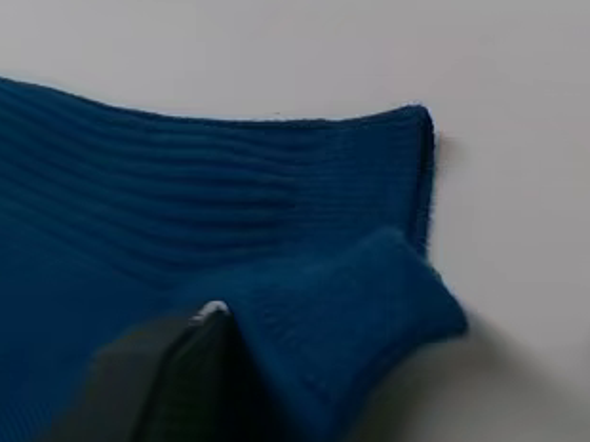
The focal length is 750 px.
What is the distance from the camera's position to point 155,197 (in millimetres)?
144

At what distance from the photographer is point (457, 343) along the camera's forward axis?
0.342 ft

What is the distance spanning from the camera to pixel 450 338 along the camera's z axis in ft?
0.343

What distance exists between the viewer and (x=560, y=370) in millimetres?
99

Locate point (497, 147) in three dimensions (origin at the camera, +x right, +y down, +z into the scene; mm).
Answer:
(34, -12, 125)

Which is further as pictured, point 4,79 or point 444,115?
point 4,79

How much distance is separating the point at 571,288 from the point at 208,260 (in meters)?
0.061

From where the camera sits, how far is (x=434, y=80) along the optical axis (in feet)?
0.456

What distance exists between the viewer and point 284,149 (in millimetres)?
141

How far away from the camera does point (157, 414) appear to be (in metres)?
0.073

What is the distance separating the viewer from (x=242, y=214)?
0.134 metres

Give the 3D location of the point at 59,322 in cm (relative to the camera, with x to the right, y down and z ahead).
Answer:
(-4.1, 1.8, 13.6)

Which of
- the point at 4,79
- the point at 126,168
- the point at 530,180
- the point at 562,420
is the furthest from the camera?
the point at 4,79

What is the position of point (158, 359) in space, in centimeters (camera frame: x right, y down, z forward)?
(-1.4, 1.5, 8.1)

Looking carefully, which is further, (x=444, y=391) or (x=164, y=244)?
(x=164, y=244)

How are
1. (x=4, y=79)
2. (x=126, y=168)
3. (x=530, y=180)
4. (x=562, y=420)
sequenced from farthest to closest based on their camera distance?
(x=4, y=79) → (x=126, y=168) → (x=530, y=180) → (x=562, y=420)

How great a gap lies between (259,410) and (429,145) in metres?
0.054

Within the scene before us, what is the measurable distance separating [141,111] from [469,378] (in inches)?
3.71

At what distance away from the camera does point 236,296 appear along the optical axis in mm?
117

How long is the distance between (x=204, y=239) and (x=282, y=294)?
0.026 meters

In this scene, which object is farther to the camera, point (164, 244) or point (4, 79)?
point (4, 79)

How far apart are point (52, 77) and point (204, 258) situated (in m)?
0.082

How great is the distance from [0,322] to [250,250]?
4.9 cm
